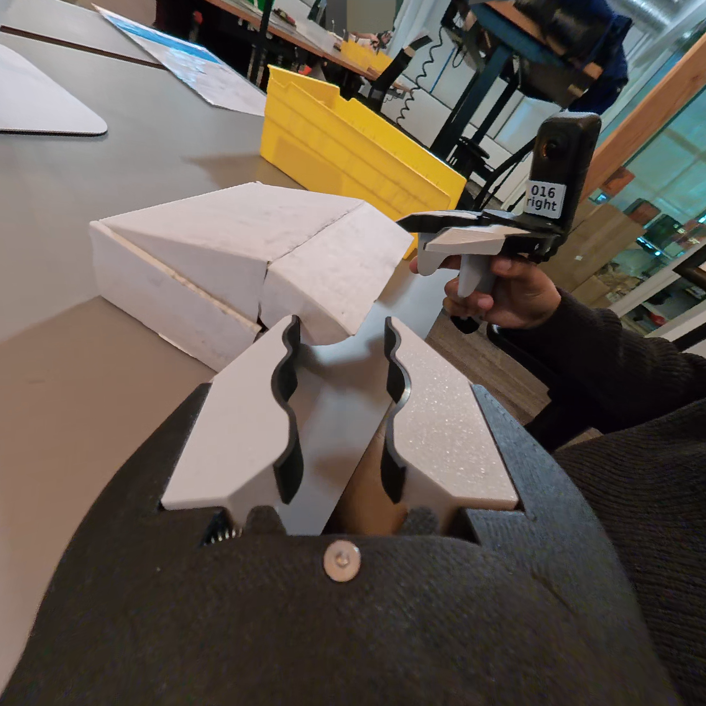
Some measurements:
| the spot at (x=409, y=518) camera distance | 61mm |
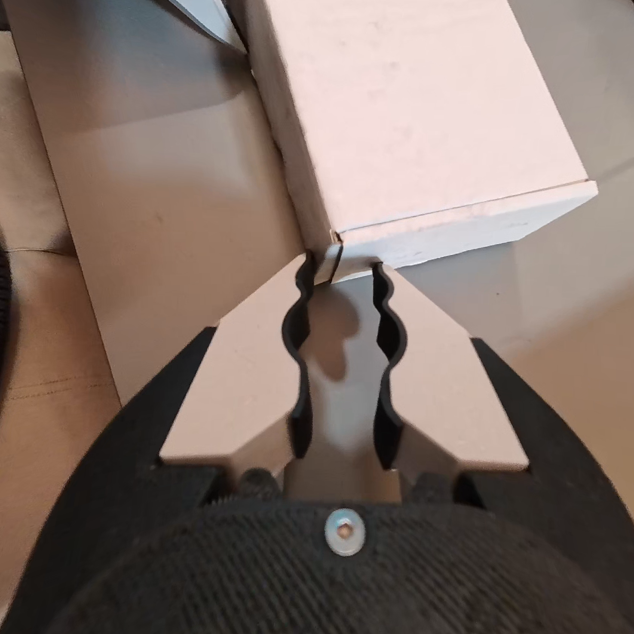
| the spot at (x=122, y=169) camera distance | 169mm |
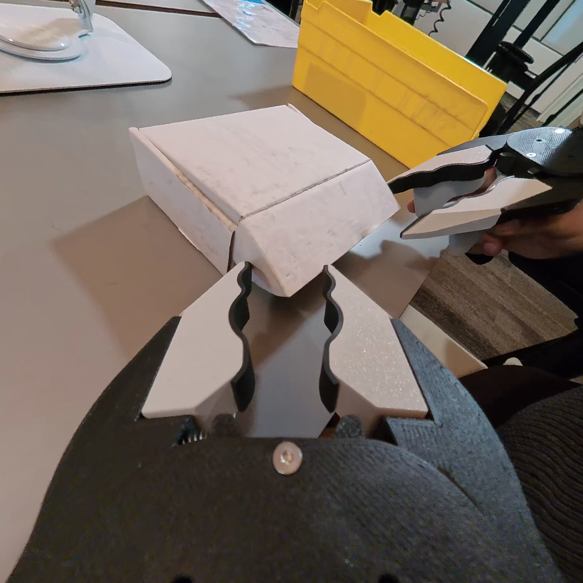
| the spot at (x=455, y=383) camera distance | 70mm |
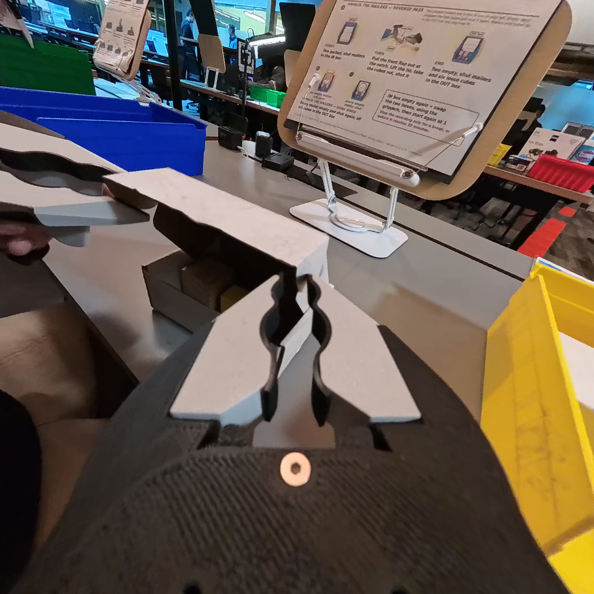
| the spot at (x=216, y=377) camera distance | 73mm |
